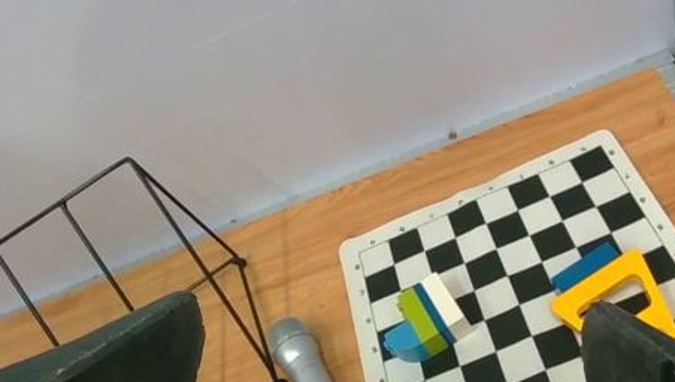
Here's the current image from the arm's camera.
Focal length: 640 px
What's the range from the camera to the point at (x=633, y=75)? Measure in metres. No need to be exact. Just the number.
0.72
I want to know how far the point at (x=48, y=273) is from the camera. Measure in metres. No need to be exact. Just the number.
0.95
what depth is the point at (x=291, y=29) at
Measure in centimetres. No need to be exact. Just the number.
70
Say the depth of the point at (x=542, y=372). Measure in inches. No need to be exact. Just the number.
22
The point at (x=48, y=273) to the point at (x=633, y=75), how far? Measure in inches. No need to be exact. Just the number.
33
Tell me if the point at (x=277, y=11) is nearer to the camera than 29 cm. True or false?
false
